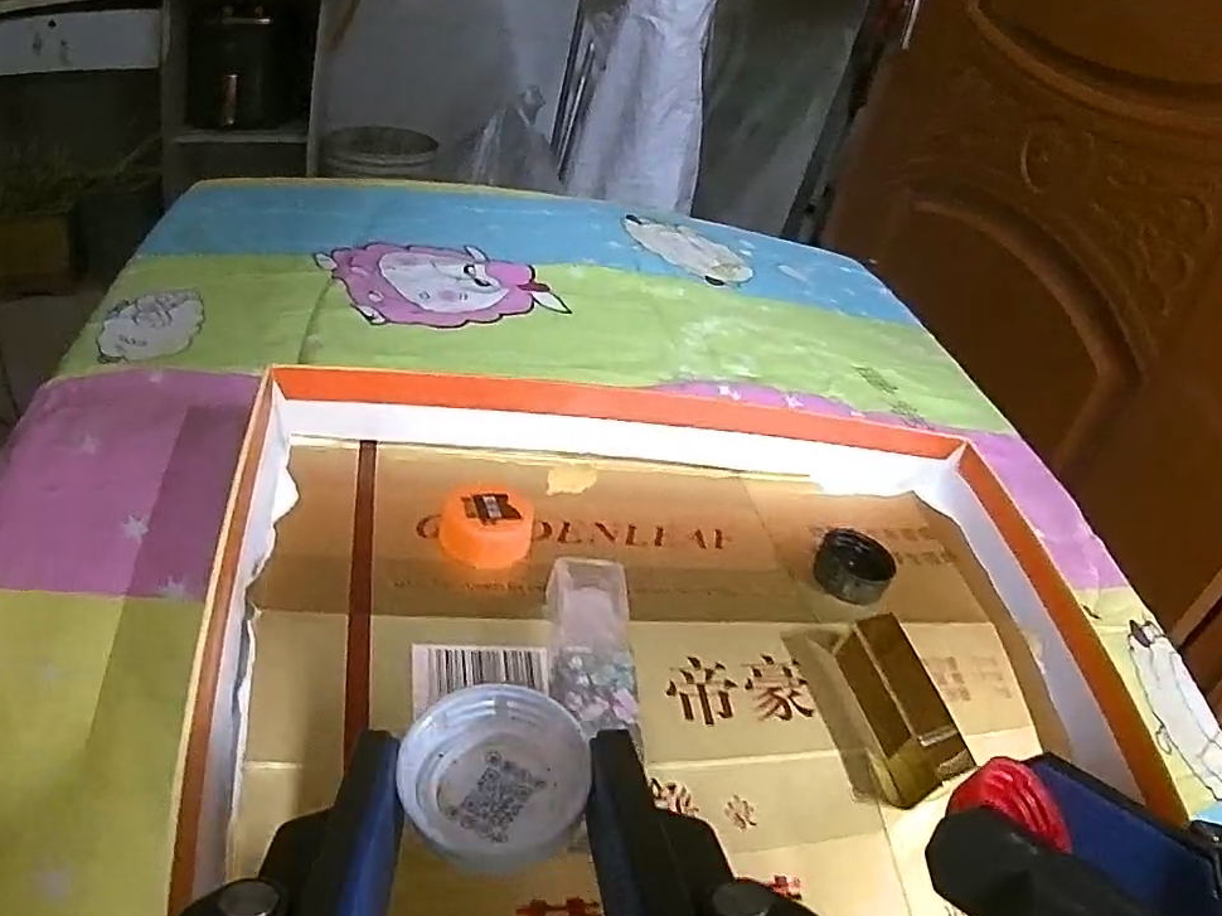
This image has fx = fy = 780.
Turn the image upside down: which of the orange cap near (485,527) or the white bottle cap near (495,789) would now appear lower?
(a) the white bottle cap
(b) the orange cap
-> b
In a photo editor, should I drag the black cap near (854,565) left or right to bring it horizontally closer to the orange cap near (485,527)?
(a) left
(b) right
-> a
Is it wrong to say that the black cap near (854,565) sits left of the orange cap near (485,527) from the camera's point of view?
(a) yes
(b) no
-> a
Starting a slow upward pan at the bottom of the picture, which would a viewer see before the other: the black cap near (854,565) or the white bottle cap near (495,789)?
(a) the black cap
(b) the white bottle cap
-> b
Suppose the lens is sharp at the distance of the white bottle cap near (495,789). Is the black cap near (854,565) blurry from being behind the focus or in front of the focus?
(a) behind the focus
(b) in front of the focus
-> a
